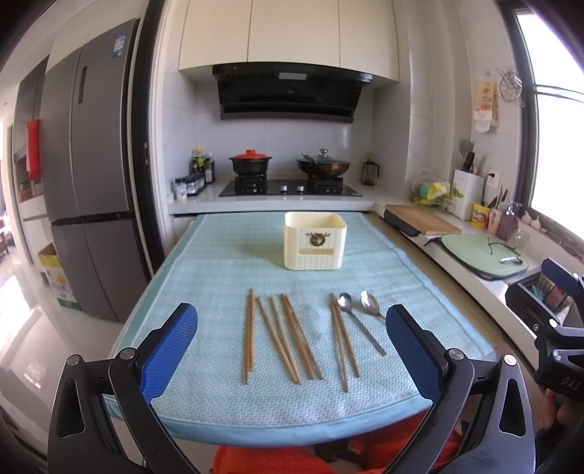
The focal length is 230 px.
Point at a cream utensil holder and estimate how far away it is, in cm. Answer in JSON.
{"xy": [313, 236], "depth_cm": 56.0}
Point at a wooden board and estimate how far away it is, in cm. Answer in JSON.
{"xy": [422, 219], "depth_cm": 78.2}
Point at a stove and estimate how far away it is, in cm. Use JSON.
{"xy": [244, 185], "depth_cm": 119.0}
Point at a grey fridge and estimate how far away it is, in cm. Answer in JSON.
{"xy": [102, 252], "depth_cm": 94.5}
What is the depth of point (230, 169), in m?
1.457
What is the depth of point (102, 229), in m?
0.892
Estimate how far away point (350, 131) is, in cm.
142.6
